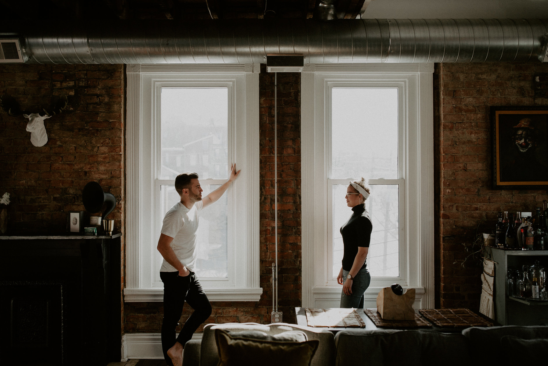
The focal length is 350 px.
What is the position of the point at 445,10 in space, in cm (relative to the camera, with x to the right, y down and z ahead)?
(178, -178, 366)

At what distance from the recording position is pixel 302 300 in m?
3.58

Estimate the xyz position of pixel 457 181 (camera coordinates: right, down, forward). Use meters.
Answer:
(1.83, -0.01, 3.52)

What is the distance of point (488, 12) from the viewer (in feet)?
12.0

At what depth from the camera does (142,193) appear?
3.68 m

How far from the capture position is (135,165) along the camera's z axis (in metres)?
3.63

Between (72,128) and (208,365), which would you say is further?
(72,128)

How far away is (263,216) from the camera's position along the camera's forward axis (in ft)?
11.8

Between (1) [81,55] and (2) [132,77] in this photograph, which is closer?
(1) [81,55]

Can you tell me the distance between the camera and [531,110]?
11.4ft

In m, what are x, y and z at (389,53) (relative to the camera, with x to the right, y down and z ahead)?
(0.98, -1.09, 2.99)

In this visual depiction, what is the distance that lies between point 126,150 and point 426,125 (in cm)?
309

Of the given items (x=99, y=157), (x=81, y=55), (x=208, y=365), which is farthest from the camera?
(x=99, y=157)

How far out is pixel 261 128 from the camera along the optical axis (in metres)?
3.63

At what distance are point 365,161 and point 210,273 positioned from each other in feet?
6.64

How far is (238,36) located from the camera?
2.94 m

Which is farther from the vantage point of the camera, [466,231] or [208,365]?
[466,231]

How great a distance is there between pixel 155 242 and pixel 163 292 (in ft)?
1.70

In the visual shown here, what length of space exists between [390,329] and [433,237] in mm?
1799

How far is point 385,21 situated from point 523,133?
184 centimetres

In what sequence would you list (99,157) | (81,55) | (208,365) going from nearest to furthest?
(208,365) < (81,55) < (99,157)

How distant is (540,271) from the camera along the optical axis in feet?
9.95

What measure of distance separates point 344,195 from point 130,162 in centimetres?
224
